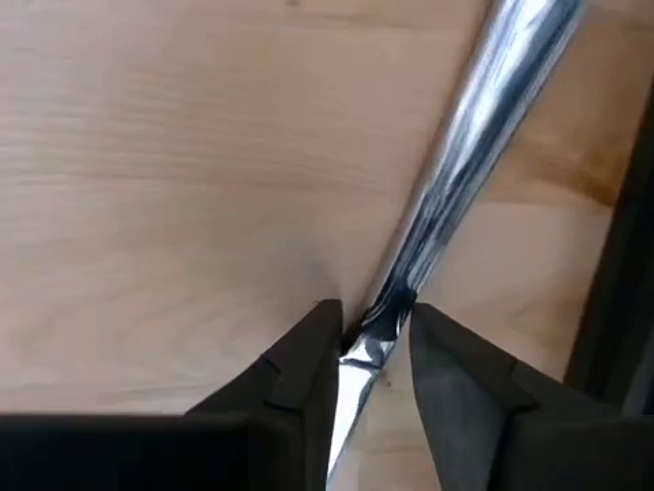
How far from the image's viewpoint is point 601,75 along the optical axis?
0.102m

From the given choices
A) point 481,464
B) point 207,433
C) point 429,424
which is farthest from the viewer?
point 429,424

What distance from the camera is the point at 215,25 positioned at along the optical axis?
7.9 centimetres

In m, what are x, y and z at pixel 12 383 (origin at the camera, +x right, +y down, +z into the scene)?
(-0.063, 0.028, 0.089)

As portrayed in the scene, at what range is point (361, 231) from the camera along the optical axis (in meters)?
0.098

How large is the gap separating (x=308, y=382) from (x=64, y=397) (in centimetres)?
6.1

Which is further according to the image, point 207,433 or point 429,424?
point 429,424

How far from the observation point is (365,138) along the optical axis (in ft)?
0.301

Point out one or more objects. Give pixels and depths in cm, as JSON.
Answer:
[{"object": "shiny metal utensil handle", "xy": [480, 130], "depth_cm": 9.8}, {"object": "wooden tabletop", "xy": [146, 177], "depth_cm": 8.4}]

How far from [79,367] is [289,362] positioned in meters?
0.050

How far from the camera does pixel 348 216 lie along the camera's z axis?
9.6cm

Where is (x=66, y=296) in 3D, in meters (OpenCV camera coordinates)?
(-0.051, 0.010, 0.086)

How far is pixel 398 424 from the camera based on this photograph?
12.1 cm

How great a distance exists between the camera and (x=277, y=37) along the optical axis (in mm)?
82

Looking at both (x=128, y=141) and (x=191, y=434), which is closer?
(x=191, y=434)

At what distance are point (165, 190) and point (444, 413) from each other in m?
0.067

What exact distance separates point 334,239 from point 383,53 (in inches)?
1.54

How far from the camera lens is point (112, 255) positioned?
0.087m
